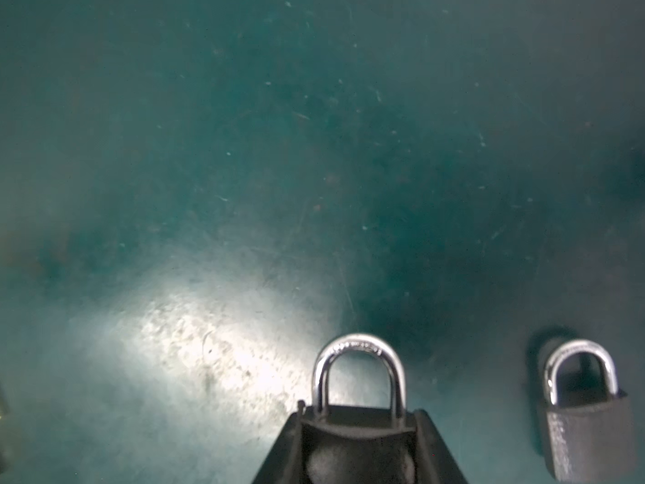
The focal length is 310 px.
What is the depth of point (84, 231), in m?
0.132
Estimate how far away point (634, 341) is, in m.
0.125
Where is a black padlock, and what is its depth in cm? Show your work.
Position in the image: (587, 431)
Endpoints: (577, 339), (593, 483)
Apparent size = √((593 − 577)² + (483 − 339)²) = 145 px
Physical size ≈ 5.2 cm
Depth = focal length × physical size ÷ apparent size = 310 × 5.2 ÷ 145 = 11.1 cm
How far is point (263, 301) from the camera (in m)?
0.131
